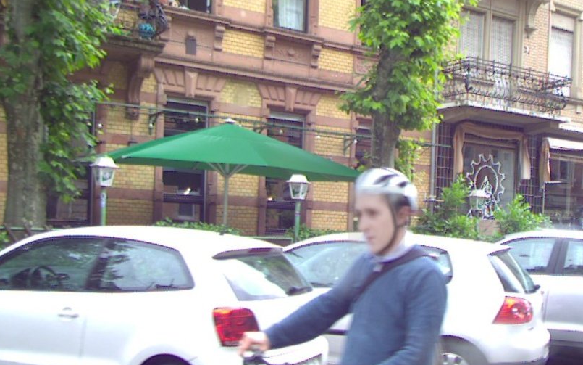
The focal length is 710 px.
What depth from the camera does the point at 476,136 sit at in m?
18.8

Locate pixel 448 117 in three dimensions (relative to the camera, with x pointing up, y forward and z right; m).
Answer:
(1.56, 18.22, 4.00)

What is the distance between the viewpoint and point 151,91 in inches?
568

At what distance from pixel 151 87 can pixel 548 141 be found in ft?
37.7

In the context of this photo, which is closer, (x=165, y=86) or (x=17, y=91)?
(x=17, y=91)

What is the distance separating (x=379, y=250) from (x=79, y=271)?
3265mm

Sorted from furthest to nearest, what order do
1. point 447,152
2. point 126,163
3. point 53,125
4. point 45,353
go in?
point 447,152 → point 126,163 → point 53,125 → point 45,353

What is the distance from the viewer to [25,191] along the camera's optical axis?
10.4m

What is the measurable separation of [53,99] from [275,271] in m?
6.12

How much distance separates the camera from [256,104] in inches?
615

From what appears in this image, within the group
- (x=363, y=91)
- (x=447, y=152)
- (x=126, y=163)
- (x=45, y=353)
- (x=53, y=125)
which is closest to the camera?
(x=45, y=353)

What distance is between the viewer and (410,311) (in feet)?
7.74

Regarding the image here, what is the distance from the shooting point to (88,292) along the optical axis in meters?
5.03

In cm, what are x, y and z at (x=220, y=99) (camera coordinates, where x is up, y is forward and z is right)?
(165, 1522, -148)

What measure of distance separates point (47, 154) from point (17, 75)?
122 cm

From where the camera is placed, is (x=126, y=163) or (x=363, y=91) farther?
(x=126, y=163)

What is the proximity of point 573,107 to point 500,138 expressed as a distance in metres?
3.28

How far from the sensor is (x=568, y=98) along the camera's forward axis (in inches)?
822

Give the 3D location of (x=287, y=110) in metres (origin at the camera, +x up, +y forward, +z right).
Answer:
(1.53, 16.23, -0.09)

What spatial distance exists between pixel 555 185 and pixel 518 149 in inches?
371

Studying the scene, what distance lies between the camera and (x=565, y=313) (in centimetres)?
774

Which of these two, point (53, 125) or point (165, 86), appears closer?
point (53, 125)

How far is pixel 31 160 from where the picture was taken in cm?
1038
